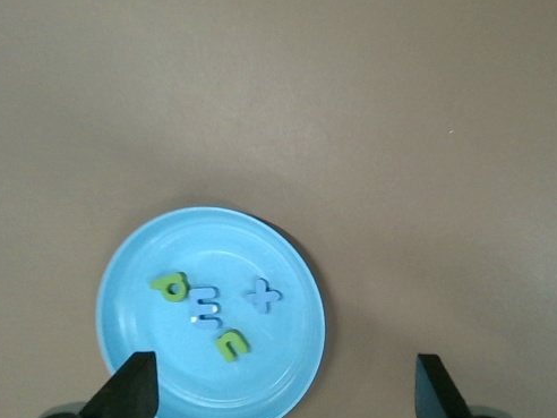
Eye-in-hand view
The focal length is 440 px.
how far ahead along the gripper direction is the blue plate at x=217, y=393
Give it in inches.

Roughly 8.3 inches

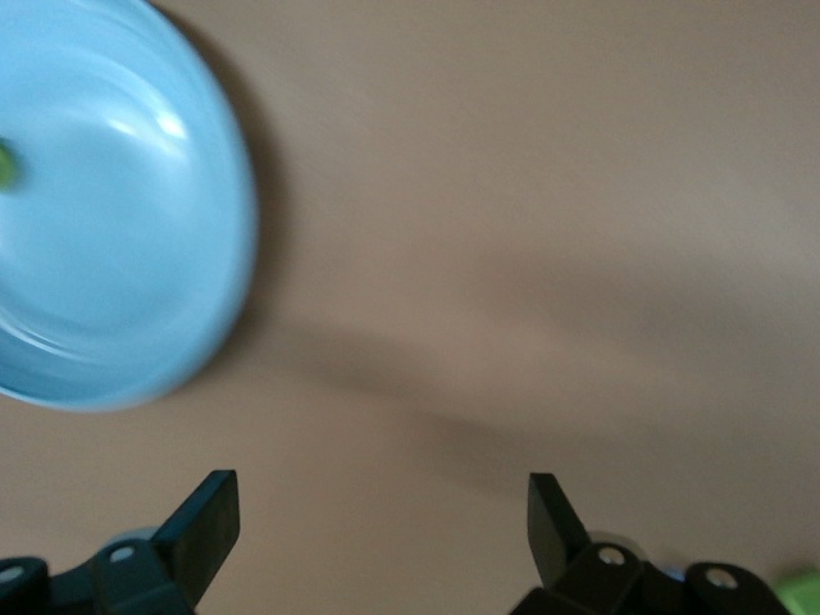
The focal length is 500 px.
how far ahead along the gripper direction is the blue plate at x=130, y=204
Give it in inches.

Roughly 3.0 inches

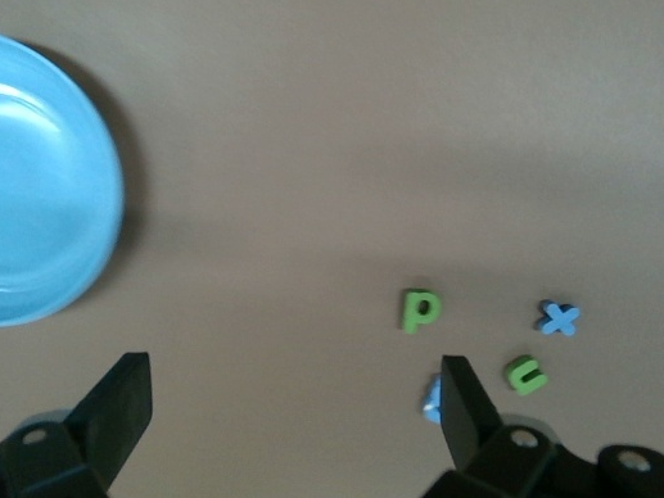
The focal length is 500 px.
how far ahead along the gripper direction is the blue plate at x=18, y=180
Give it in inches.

Roughly 7.0 inches

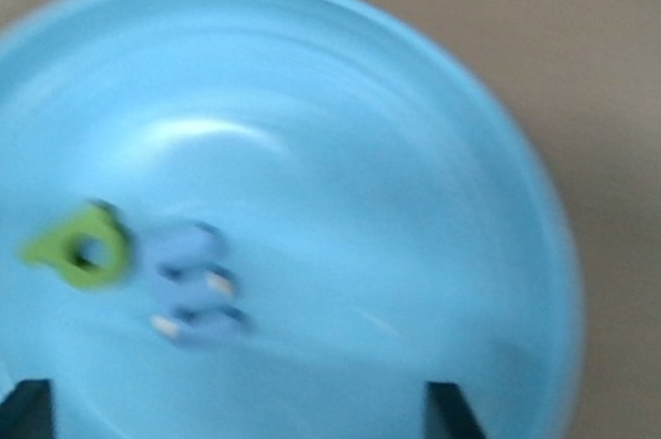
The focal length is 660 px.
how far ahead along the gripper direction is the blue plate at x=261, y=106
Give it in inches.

Roughly 1.3 inches

